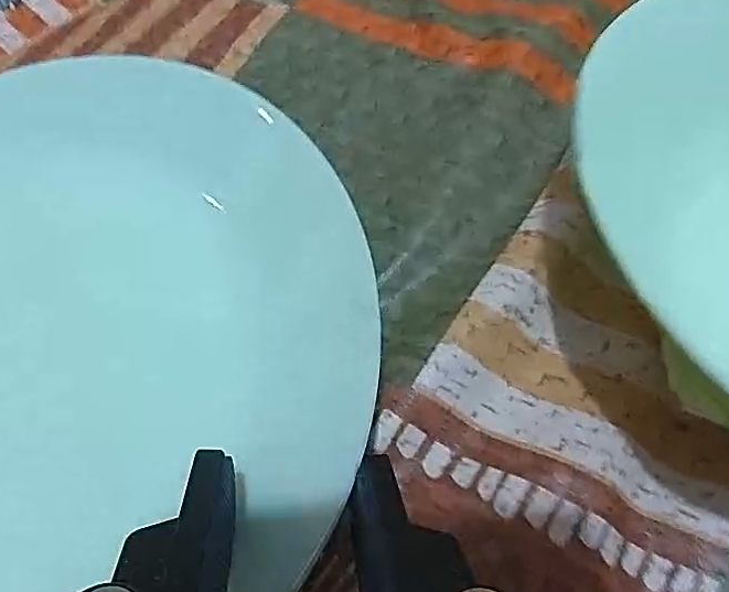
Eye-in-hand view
Which is the far one, the spot at pixel [386, 539] or the spot at pixel [430, 391]?
The spot at pixel [430, 391].
I'd like the distance from the camera to the spot at pixel [283, 566].
11.1 cm.
Estimate how far from the lens the spot at pixel [199, 549] is.
8.6 cm.
Check if the spot at pixel [714, 99] is closer to camera than the spot at pixel [216, 46]. (Y/N)
Y.
Report the depth value at the spot at pixel [312, 216].
14.9 cm.
